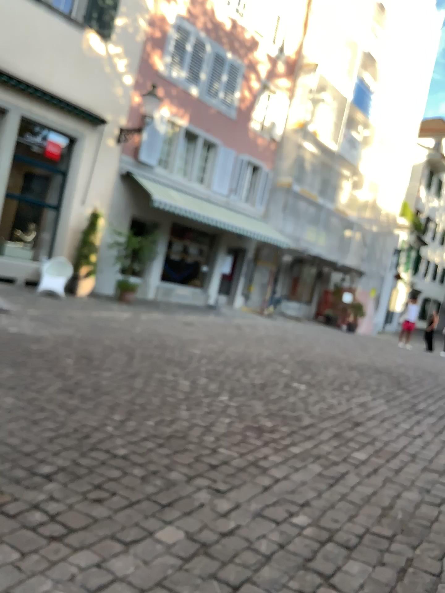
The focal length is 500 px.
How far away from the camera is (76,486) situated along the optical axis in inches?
103

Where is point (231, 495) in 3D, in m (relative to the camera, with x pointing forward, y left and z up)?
(2.76, -0.06, -1.13)

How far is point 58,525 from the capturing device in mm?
2223

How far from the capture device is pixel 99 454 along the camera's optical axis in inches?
121

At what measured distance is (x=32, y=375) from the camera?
15.5 ft

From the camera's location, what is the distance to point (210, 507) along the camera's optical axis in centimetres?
259

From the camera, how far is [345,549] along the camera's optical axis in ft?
7.80

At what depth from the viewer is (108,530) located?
7.34ft

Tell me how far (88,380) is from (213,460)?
2.03m

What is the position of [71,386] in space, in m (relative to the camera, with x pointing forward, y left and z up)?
(4.52, 1.34, -0.87)

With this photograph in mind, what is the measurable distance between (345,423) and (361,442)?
53 cm

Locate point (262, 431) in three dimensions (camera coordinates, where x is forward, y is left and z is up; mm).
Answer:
(4066, -324, -1137)

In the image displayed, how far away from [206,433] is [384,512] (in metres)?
1.43

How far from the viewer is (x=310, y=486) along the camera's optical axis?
3.06 m

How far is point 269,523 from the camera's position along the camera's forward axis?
2.50 meters

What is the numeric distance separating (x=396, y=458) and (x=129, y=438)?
6.62 ft
